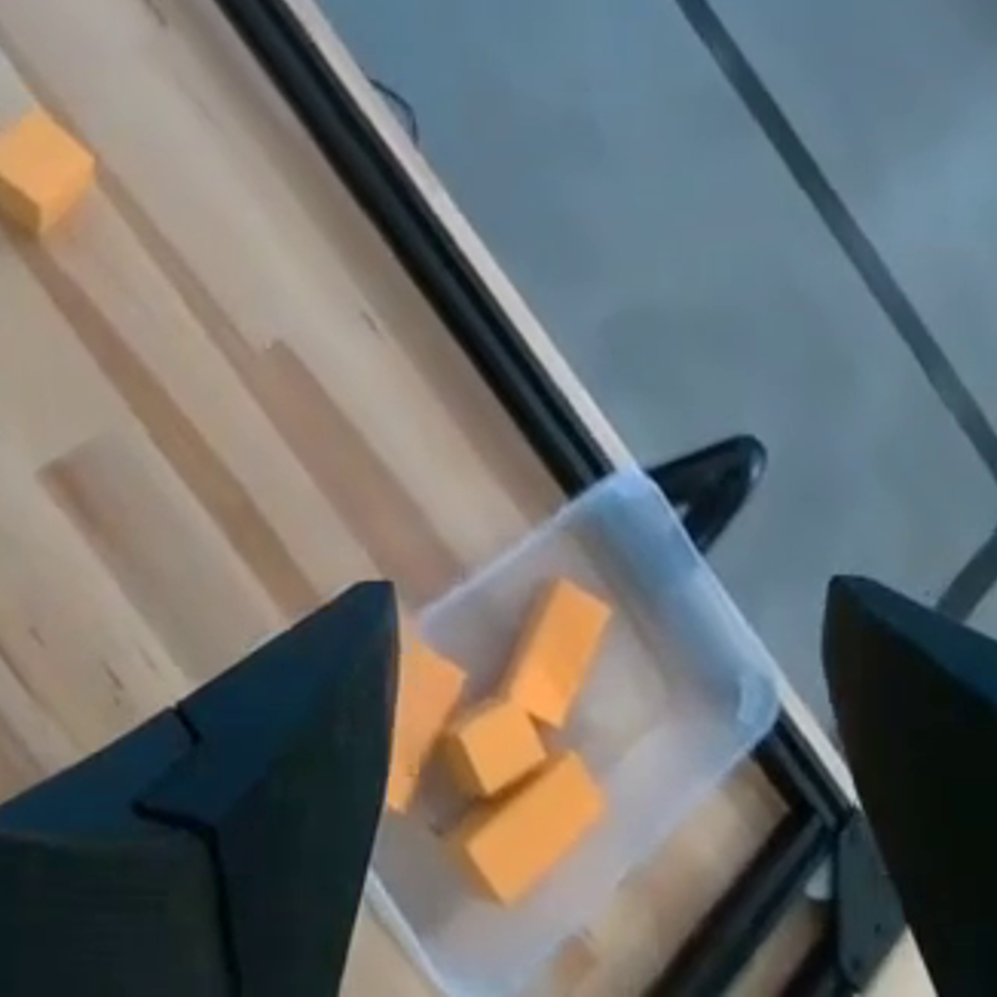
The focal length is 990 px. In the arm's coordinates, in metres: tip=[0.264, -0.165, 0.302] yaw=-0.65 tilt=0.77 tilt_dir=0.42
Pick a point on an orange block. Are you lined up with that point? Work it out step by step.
Orange block: at (521, 833)
Spot straight below the gripper: (211, 712)
Gap right in the image ≈ 0.122 m
Gap up in the image ≈ -0.046 m
Image right, in the arm's axes = (cos(yaw), sin(yaw)) = (cos(-0.65), sin(-0.65)) = (0.796, -0.605)
Image up, in the arm's axes = (-sin(yaw), cos(yaw)) = (0.605, 0.796)
Move = gap right × image right + gap up × image up = 0.122 × (0.796, -0.605) + (-0.046) × (0.605, 0.796) = (0.069, -0.110) m
Goal = tip + move = (0.264, -0.165) + (0.069, -0.110) = (0.333, -0.275) m
Distance to move = √(0.069² + (-0.110)²) = 0.130 m
Lined up (within 0.02 m)? 0.130 ≥ 0.02, so no
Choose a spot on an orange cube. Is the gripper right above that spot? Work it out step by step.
Orange cube: at (567, 625)
Spot straight below the gripper: (211, 712)
Gap right in the image ≈ 0.150 m
Gap up in the image ≈ 0.041 m
Image right, in the arm's axes = (cos(yaw), sin(yaw)) = (cos(-0.65), sin(-0.65)) = (0.796, -0.605)
Image up, in the arm's axes = (-sin(yaw), cos(yaw)) = (0.605, 0.796)
Move = gap right × image right + gap up × image up = 0.150 × (0.796, -0.605) + 0.041 × (0.605, 0.796) = (0.144, -0.058) m
Goal = tip + move = (0.264, -0.165) + (0.144, -0.058) = (0.408, -0.223) m
Distance to move = √(0.144² + (-0.058)²) = 0.155 m
Lined up (within 0.02 m)? 0.155 ≥ 0.02, so no
